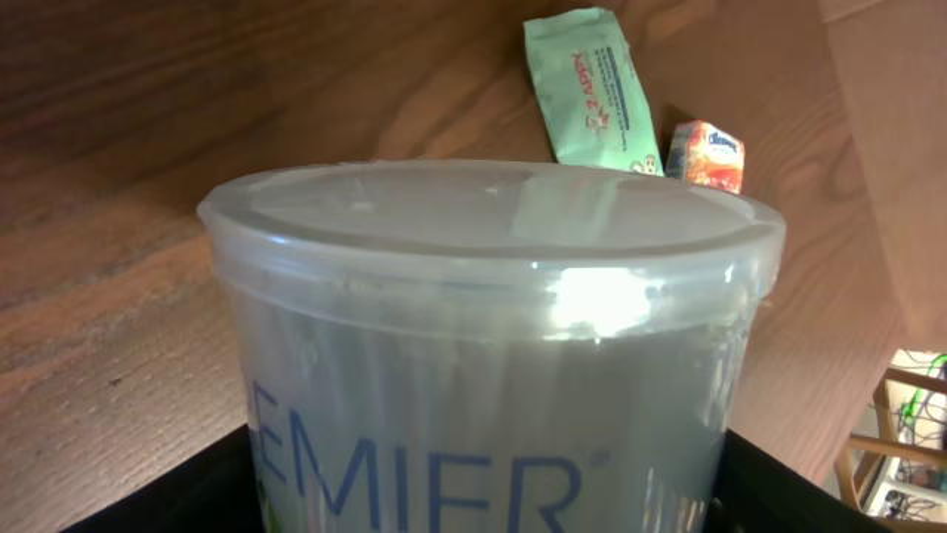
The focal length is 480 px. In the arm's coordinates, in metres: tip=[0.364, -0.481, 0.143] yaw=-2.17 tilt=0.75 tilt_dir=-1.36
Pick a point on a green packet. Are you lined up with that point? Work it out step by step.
Green packet: pixel (589, 94)
Where the gripper would land if it went straight down: (472, 437)
Error right in the picture ≈ 0.143 m
Error up in the picture ≈ 0.142 m
Picture right, in the arm's axes = (cos(yaw), sin(yaw)) = (cos(-2.17), sin(-2.17)) = (-0.564, -0.826)
Picture up, in the arm's axes = (-sin(yaw), cos(yaw)) = (0.826, -0.564)
Move = error right × picture right + error up × picture up = 0.143 × (-0.564, -0.826) + 0.142 × (0.826, -0.564) = (0.037, -0.198) m
Goal = tip + move = (0.364, -0.481) + (0.037, -0.198) = (0.401, -0.679) m
Length of the move = √(0.037² + (-0.198)²) = 0.201 m
Lined up (within 0.02 m)? 0.201 ≥ 0.02, so no
